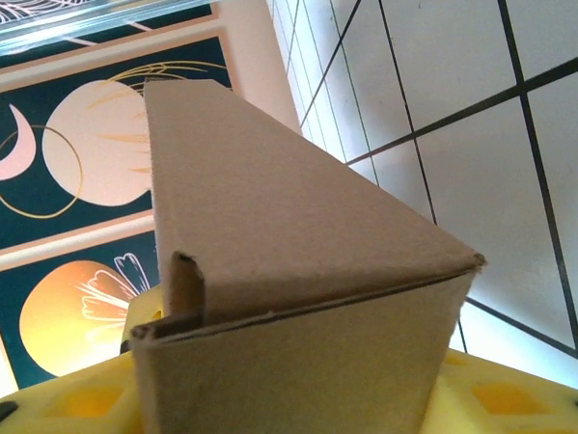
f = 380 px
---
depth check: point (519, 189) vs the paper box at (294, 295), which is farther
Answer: point (519, 189)
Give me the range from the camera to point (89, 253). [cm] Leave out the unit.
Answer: 79.1
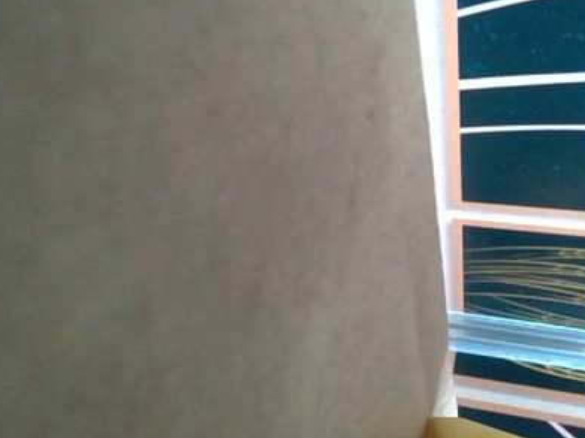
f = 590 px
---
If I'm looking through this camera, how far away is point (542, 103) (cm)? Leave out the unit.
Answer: 49.5
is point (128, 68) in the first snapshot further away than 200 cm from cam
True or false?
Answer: false
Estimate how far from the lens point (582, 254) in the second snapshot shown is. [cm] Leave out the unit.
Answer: 64.3
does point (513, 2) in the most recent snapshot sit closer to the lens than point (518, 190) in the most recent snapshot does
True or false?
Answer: true
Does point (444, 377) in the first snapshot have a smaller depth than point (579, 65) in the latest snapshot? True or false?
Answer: true
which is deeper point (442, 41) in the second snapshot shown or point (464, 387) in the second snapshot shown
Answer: point (464, 387) in the second snapshot shown
